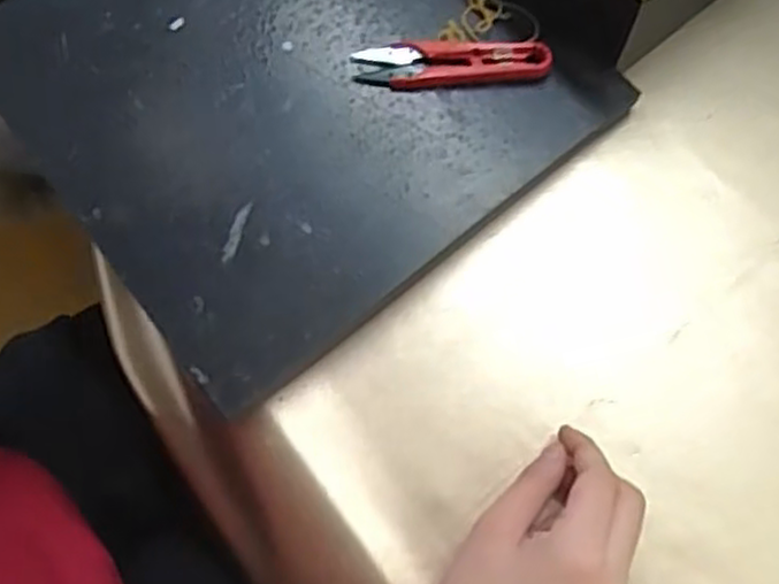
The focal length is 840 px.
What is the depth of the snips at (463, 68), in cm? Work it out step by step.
Edges: (353, 76), (552, 61)
Real size ≈ 12.0 cm
Size in the image = √((552 − 353)² + (76 − 61)²) = 200 px
Depth = focal length × real size / size in the image = 840 × 12.0 / 200 = 50.4 cm
